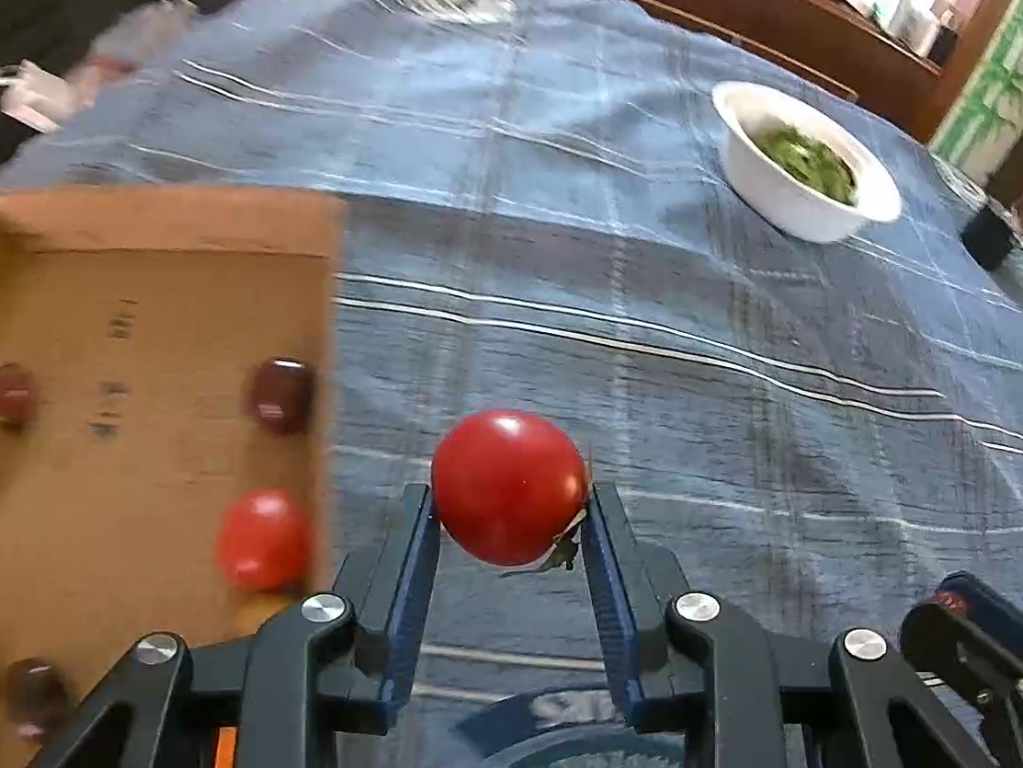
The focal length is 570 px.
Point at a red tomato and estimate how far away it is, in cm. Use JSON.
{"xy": [507, 479], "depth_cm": 10.7}
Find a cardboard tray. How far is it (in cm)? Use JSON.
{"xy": [140, 304], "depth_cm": 21.8}
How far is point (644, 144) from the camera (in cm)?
36.8
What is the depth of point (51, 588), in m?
0.142
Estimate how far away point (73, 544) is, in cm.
15.4
